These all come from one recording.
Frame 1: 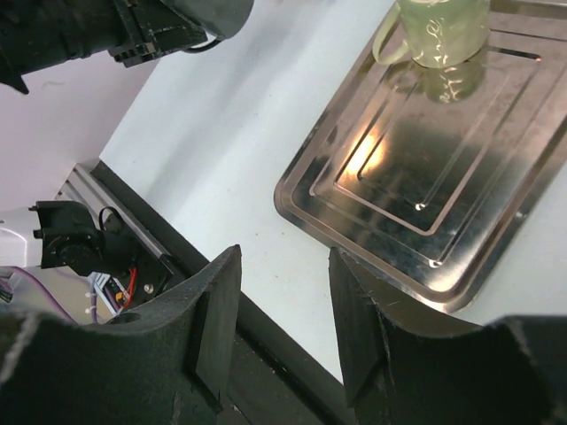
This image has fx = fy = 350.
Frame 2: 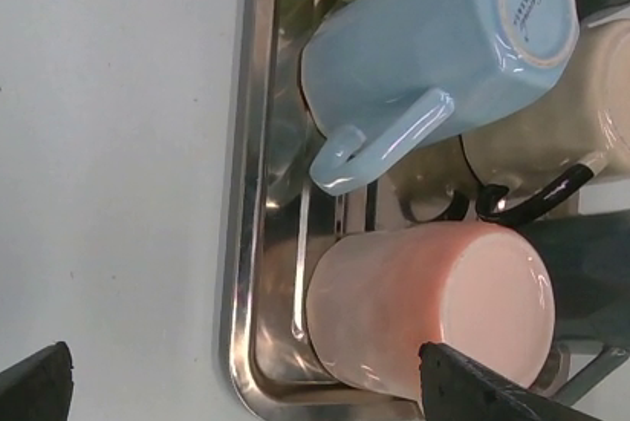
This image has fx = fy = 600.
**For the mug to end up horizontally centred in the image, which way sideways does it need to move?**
Left

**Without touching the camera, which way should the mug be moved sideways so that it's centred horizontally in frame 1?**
Left

